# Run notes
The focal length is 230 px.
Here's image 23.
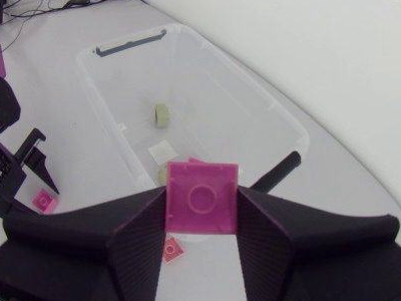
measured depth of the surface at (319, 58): 436 mm
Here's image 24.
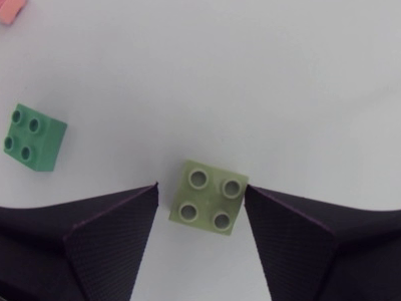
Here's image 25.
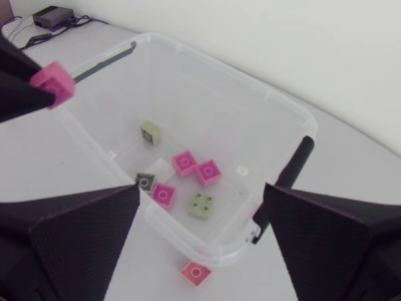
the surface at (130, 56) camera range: 314 mm
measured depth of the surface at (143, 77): 353 mm
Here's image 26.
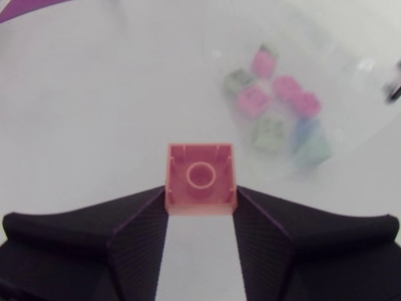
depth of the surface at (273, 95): 171 mm
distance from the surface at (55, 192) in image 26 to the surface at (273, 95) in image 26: 226 mm
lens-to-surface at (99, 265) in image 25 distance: 70 mm
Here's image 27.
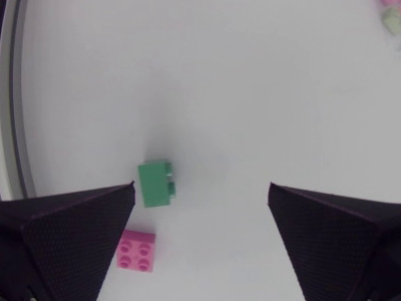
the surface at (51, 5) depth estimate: 167 mm
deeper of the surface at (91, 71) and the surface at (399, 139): the surface at (399, 139)
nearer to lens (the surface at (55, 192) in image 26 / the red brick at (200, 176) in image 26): the red brick at (200, 176) in image 26
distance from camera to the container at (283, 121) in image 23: 266 mm
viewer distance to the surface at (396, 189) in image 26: 252 mm
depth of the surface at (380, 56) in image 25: 333 mm
